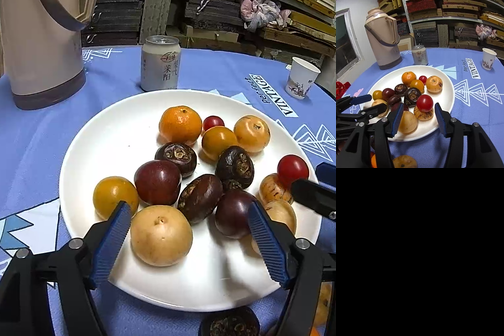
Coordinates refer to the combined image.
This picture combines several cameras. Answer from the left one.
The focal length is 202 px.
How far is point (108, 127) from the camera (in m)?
0.215
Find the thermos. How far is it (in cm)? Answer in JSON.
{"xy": [42, 16], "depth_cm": 17.3}
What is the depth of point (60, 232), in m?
0.143
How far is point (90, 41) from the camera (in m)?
1.030
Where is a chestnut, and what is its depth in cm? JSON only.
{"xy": [200, 197], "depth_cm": 14.8}
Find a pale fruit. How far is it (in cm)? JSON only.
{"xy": [161, 235], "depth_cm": 11.9}
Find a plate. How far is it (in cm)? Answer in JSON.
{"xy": [111, 137], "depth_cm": 21.3}
